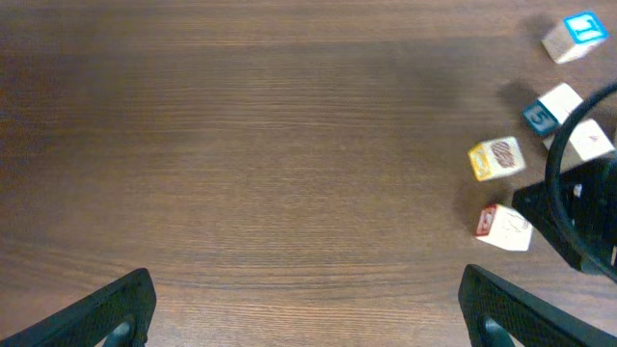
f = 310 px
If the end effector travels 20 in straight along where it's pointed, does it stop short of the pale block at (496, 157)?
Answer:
Nope
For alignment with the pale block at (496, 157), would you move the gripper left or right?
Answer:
Right
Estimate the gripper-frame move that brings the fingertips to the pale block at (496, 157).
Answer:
Right: 6.5 in, then down: 1.4 in, then forward: 7.2 in
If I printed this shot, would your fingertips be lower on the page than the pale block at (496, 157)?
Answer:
Yep
